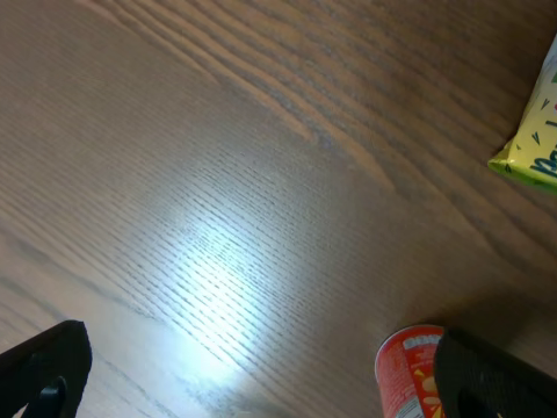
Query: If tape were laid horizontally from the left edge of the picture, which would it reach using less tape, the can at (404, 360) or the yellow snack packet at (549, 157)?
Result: the can
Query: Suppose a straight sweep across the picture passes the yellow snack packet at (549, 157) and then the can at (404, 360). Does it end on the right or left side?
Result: left
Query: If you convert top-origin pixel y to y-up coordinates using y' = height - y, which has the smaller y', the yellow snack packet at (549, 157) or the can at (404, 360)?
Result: the can
